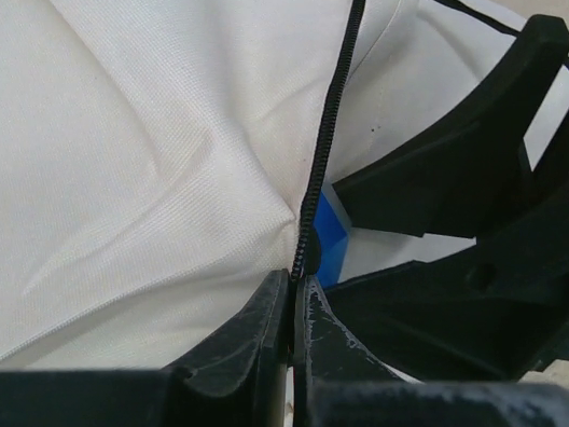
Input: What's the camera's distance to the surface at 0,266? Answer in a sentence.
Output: Measured from the camera, the surface at 0,266 is 191 mm away.
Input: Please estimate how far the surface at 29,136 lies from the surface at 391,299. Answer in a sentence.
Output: The 3D distance between the surface at 29,136 and the surface at 391,299 comes to 156 mm.
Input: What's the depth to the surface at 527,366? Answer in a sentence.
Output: The distance from the camera to the surface at 527,366 comes out to 137 mm.
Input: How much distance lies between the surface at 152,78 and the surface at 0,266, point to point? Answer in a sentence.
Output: The surface at 152,78 and the surface at 0,266 are 96 mm apart.
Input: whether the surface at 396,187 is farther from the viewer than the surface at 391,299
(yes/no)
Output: Yes
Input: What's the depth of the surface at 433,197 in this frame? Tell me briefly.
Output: The depth of the surface at 433,197 is 189 mm.
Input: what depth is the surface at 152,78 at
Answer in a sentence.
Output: In this image, the depth of the surface at 152,78 is roughly 175 mm.
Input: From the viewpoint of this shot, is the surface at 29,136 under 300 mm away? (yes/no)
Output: Yes
